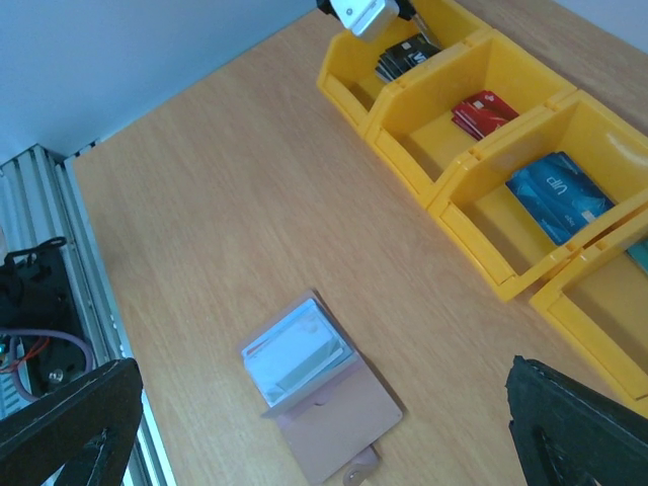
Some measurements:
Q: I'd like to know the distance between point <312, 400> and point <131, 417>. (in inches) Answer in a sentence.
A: The distance of point <312, 400> from point <131, 417> is about 12.6 in.
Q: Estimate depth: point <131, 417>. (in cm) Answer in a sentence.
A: The depth of point <131, 417> is 9.1 cm.
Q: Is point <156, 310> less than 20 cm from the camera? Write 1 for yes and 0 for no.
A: 0
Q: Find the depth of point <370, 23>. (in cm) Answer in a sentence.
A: The distance from the camera to point <370, 23> is 35.3 cm.
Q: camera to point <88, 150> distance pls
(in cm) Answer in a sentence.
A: The estimated depth of point <88, 150> from the camera is 62.3 cm.
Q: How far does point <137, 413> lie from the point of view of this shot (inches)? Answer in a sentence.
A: From where the picture was taken, point <137, 413> is about 3.7 in away.
